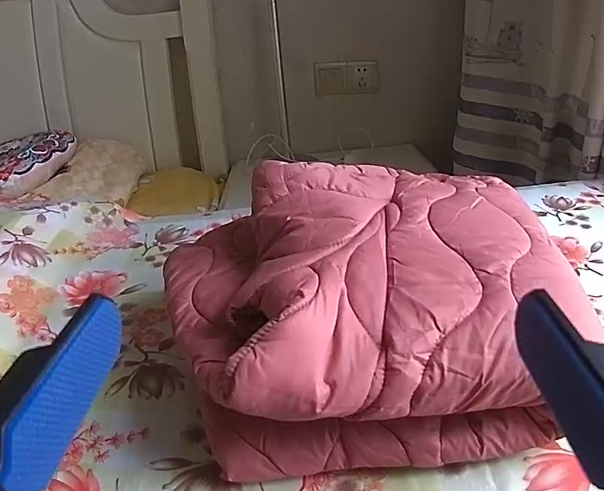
Q: Need depth of pixel (523, 289) from the camera. In metres, please. Digits only.
A: 0.275
Q: Where in the image can you see the white headboard? Write "n/a" for anything that's not in the picture.
A: (26, 64)
Q: How far is pixel (586, 176) from pixel (160, 151) in metres? Digits only.
A: 1.058
